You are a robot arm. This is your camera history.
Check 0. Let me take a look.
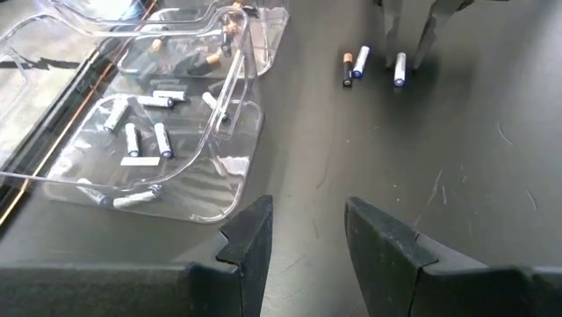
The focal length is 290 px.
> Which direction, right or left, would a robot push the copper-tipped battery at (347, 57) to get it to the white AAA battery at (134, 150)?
left
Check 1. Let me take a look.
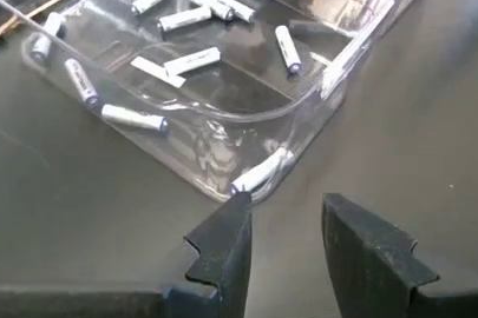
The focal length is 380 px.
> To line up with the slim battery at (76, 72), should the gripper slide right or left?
left
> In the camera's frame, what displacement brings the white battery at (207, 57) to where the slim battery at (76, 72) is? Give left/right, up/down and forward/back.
left 93 millimetres, then down 15 millimetres, then back 16 millimetres
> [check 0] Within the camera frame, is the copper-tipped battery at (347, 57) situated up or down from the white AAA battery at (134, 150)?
up
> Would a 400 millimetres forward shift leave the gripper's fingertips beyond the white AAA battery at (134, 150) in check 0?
yes
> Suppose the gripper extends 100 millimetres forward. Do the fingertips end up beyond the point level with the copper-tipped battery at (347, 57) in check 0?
no
